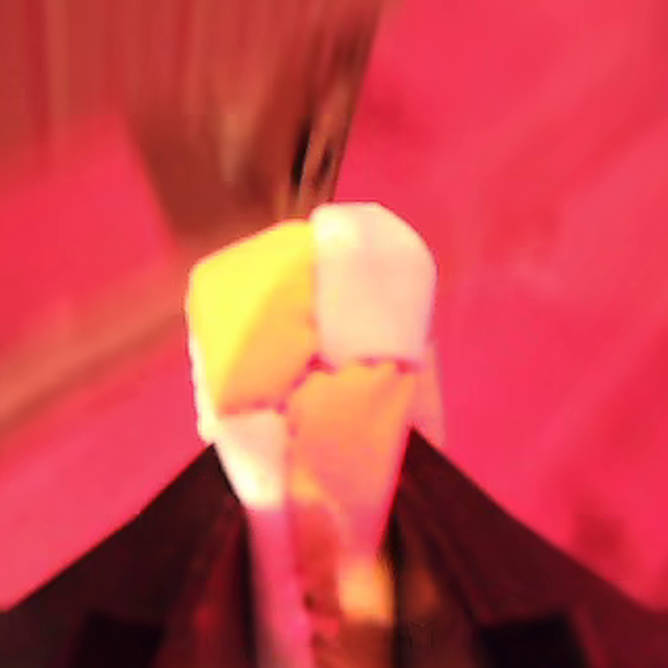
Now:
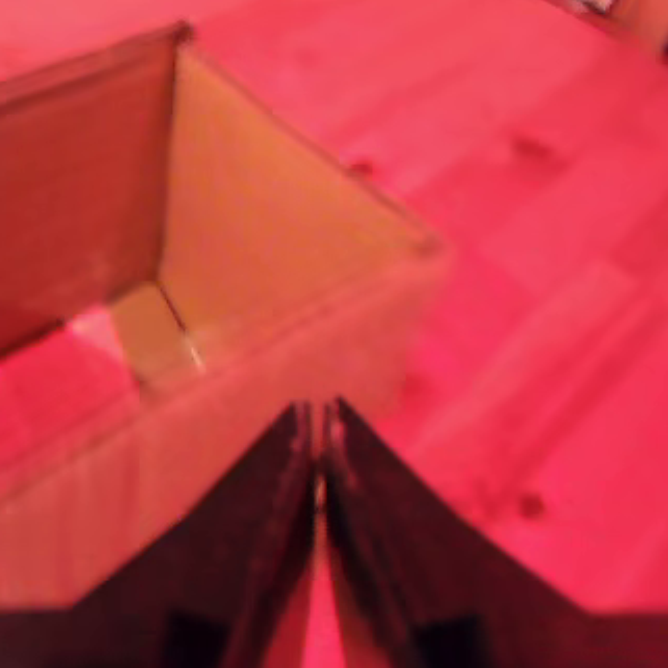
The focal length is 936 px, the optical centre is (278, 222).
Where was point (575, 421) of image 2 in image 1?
[599, 168]
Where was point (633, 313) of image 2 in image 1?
out of view
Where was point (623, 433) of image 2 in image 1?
[653, 182]
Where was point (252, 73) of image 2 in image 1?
out of view
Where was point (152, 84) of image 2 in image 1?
out of view
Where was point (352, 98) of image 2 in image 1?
out of view
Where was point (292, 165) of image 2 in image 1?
out of view
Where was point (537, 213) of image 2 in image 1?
out of view
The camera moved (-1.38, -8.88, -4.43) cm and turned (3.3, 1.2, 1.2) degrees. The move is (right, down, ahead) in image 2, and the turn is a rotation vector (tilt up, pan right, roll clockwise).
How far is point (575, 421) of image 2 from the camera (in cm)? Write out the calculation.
Match in image 1: (599, 168)
Lens distortion: small
Without the rotation = (599, 168) rotated by (-3.3, -1.2, -1.2) degrees = (576, 216)
Shift in y = 216 − 421 = -205 px
Pixels from centre = 216 − 222 = -6 px
Depth = (focal length × move down − pixels from centre × move ahead) / shift = (936 × (-8.88) − (-6) × (-4.43)) / (-205) = (-8311.68 − 26.58) / (-205) = -8338.26 / (-205) = 40.7 cm
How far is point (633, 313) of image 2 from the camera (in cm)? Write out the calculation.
Match in image 1: out of view, so can't triangulate
Estimated depth ≈ 45.7 cm
